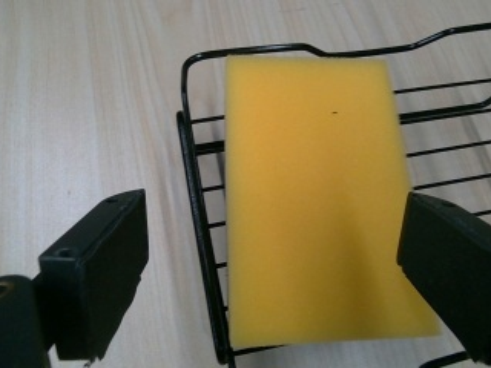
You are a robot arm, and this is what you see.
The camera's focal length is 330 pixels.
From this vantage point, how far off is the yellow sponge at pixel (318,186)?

About 0.129 metres.

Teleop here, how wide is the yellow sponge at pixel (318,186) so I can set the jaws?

About 0.072 metres.

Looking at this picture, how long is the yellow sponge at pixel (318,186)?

About 0.113 metres.

